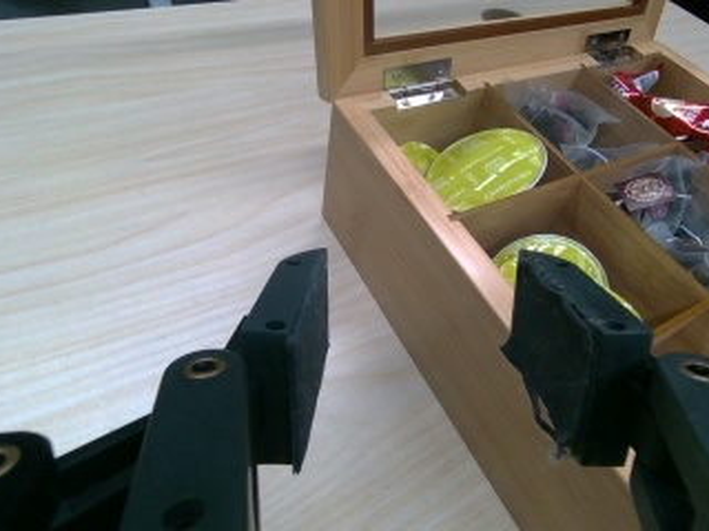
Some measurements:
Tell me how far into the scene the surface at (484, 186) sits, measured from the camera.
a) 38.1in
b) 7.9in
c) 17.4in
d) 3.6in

b)

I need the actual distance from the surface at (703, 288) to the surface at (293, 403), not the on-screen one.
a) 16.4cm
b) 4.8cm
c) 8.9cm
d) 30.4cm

a)

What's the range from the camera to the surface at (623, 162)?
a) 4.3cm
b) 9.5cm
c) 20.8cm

c)

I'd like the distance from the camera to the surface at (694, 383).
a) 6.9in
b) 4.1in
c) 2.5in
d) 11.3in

c)

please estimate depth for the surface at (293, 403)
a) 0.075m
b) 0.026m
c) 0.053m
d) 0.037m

a)

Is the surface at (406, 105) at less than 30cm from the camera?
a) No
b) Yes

b)

